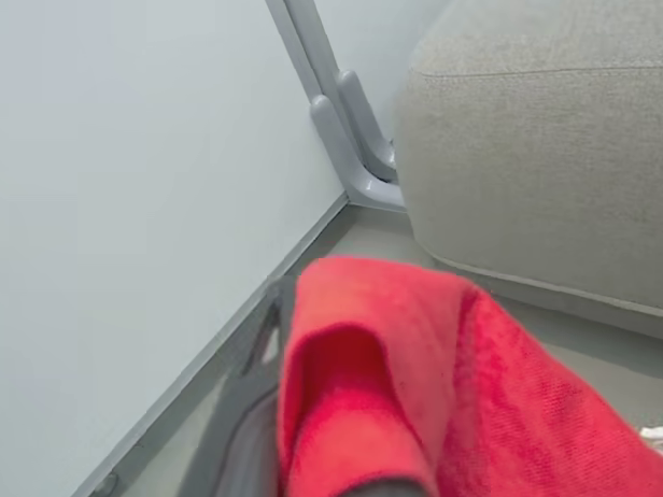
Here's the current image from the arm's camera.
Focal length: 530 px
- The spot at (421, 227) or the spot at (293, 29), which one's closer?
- The spot at (421, 227).
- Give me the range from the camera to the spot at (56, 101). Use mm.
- 540 millimeters.
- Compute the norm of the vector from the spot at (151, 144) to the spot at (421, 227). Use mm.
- 337 millimeters.
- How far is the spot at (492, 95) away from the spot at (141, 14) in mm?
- 393 millimeters.
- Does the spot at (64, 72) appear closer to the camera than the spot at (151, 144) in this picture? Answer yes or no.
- Yes.
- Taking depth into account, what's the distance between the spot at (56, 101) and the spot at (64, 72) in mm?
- 31 millimeters.
